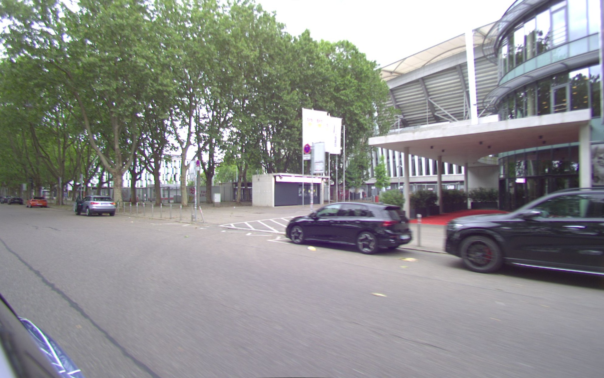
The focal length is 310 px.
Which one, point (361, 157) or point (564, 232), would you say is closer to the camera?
point (564, 232)

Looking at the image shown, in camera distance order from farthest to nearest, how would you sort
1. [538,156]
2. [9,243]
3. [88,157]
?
[88,157] > [538,156] > [9,243]

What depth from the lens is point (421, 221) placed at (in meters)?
10.1

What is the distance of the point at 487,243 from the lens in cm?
664

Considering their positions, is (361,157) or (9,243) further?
(361,157)

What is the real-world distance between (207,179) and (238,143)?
418 inches

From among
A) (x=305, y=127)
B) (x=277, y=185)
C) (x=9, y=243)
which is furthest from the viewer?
(x=277, y=185)

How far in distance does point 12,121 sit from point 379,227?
153 ft

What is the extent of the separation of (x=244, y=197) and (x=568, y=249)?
5207 centimetres

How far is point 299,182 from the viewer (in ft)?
121

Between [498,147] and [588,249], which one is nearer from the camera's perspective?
[588,249]

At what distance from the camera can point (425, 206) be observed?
21.1 m

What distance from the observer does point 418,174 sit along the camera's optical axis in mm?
64774

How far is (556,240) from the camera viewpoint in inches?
229

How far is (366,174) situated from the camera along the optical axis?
6065 cm

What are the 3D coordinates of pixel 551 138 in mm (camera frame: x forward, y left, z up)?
(15795, -12818, 2396)

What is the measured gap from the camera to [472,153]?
21.6 metres

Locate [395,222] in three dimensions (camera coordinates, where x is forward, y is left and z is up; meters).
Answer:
(8.59, -2.69, -0.91)

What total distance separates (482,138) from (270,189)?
22.2m

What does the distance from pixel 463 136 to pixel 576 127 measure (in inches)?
165

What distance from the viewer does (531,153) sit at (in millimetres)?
21689

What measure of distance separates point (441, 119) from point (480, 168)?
49084mm

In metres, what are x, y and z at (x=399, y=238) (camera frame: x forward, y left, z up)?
(8.47, -2.75, -1.32)
